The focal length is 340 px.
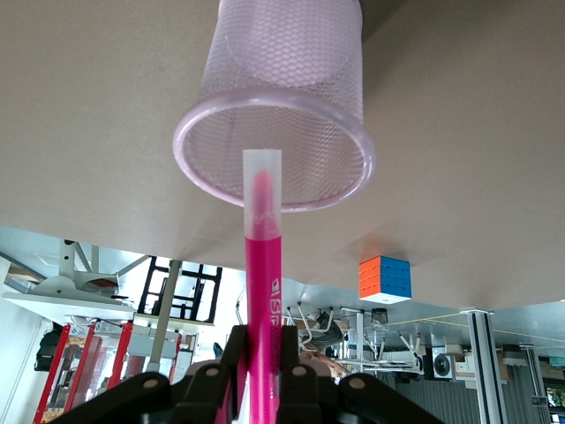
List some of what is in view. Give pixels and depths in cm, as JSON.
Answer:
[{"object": "pale pink ribbed cup", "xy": [292, 61], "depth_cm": 12.5}, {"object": "coloured cube", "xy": [386, 277], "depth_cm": 52.3}, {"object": "pink marker", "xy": [263, 265], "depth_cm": 13.6}]

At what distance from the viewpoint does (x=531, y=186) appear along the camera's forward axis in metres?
0.323

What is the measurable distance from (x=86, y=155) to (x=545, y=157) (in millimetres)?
413

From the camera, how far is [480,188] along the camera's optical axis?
13.12 inches

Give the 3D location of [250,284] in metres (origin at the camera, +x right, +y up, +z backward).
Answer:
(-0.014, -0.028, -0.139)

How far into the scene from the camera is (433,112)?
0.244 m

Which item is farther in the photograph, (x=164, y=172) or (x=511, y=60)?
(x=164, y=172)

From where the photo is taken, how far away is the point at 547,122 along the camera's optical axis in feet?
0.804

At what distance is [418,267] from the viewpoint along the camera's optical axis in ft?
1.905

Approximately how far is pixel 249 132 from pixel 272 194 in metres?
0.068

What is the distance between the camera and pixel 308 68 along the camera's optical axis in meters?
0.125

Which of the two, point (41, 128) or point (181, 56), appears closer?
point (181, 56)

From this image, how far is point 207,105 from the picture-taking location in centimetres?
11.6

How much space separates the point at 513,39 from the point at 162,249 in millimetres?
545

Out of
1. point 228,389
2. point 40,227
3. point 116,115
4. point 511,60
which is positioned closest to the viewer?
point 228,389

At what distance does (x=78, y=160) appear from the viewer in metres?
0.339

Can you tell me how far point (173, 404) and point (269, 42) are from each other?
13.0cm

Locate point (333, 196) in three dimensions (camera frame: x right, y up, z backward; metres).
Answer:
(0.024, 0.010, -0.174)
